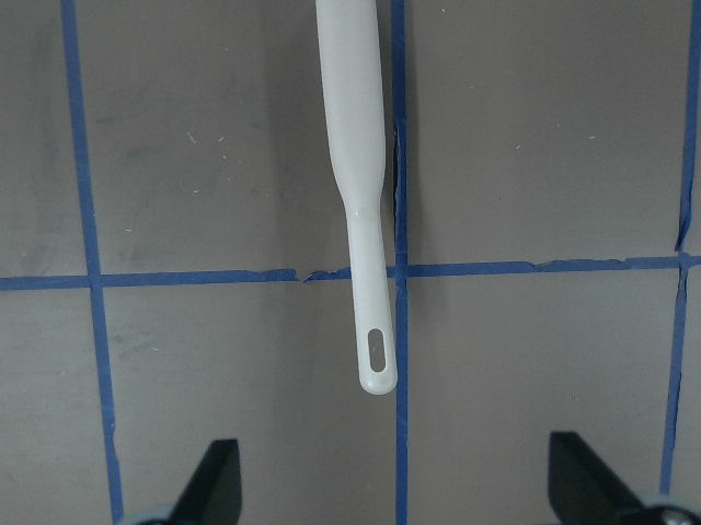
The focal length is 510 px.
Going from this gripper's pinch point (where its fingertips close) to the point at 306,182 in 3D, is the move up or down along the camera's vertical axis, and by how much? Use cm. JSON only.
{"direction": "up", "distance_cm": 12.1}

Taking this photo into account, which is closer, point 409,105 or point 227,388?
point 409,105

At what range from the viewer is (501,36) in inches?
14.95

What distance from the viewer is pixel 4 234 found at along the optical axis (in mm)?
380

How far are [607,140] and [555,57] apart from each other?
76 millimetres

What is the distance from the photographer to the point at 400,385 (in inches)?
16.51

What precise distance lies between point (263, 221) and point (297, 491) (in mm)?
229

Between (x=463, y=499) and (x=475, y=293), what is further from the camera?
(x=463, y=499)

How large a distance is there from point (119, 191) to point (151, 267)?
61 millimetres

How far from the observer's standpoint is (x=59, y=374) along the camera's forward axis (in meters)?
0.399

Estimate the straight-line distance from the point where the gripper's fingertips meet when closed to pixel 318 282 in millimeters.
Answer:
248

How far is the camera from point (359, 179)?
339 millimetres

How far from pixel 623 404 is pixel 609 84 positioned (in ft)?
0.869

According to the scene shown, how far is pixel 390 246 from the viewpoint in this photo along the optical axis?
1.312 ft

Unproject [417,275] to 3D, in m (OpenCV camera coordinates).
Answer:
(0.052, 0.008, 0.405)

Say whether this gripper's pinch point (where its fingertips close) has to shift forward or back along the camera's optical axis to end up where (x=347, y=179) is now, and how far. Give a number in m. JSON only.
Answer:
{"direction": "forward", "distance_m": 0.180}

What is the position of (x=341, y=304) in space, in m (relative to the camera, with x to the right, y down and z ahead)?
(-0.009, 0.032, 0.405)

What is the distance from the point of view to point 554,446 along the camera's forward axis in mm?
141

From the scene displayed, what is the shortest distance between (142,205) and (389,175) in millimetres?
188

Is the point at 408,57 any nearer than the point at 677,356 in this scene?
Yes

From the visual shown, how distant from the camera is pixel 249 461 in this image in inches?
16.59

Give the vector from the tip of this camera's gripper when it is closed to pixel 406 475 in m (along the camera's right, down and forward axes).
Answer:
(0.035, 0.122, 0.272)

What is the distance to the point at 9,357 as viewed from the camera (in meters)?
0.395

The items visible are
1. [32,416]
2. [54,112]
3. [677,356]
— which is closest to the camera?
[54,112]

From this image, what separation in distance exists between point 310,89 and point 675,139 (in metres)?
0.289

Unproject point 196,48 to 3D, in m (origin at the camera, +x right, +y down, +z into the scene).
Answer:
(-0.113, -0.157, 0.369)

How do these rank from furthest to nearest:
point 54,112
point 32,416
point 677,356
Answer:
1. point 677,356
2. point 32,416
3. point 54,112
